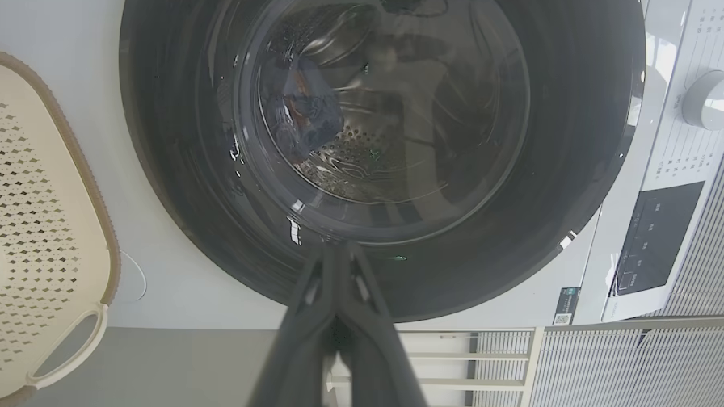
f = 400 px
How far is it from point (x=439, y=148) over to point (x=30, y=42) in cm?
43.5
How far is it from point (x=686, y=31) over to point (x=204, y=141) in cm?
46.5
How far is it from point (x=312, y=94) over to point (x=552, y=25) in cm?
23.8
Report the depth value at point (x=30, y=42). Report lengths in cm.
37.3
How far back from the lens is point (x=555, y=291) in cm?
49.3
